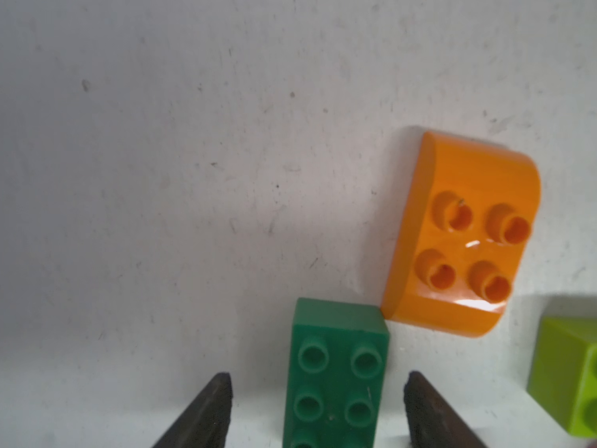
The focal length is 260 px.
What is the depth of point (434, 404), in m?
0.075
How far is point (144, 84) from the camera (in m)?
0.092
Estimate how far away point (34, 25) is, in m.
0.090
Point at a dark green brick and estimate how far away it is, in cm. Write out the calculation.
Pixel: (340, 335)
Edges: (288, 372), (383, 380)
Apparent size = sqrt((383 - 288)^2 + (380 - 372)^2) = 95 px
Actual size: about 3.0 cm
Distance from the camera = focal length * actual size / apparent size = 260 * 3.0 / 95 = 8.2 cm
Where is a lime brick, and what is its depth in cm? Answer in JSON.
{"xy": [596, 364], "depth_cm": 8.5}
